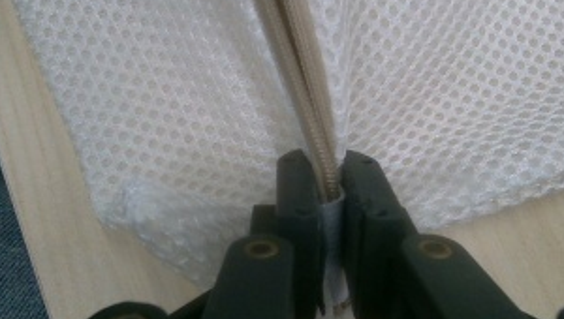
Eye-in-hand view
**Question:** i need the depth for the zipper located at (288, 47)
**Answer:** 8.6cm

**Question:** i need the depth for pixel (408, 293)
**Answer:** 6.1cm

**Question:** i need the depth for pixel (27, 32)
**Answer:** 11.2cm

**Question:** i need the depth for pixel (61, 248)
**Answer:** 10.7cm

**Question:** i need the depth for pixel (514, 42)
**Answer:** 10.0cm

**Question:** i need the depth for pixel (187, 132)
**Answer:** 9.2cm

